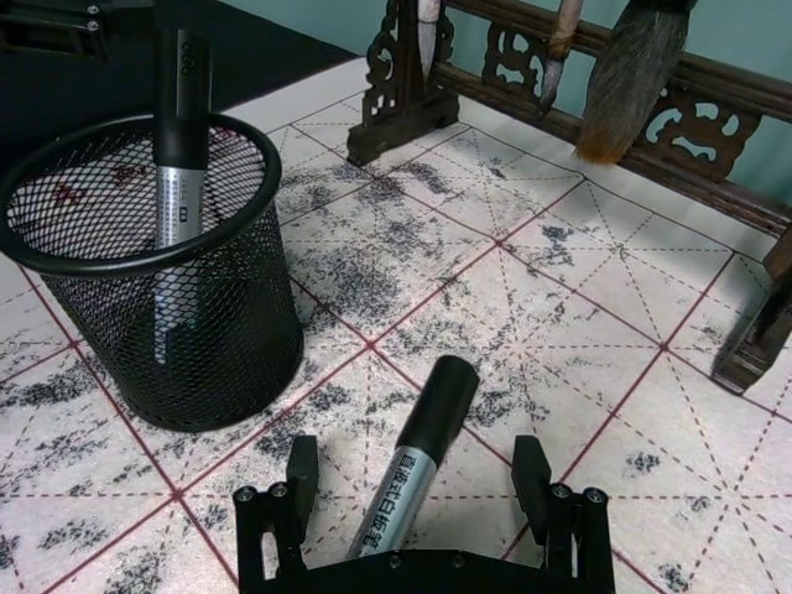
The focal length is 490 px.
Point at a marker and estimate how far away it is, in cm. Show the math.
Location: (433, 426)
Opposite edges: (393, 452), (434, 473)
Span in pixels = sqrt((434 - 393)^2 + (473 - 452)^2) = 46 px
Real span: about 1.7 cm
Distance = focal length * real span / span in pixels = 490 * 1.7 / 46 = 18.1 cm
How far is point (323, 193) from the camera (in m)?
0.307
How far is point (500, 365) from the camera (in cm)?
22.3
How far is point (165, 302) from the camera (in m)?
0.148
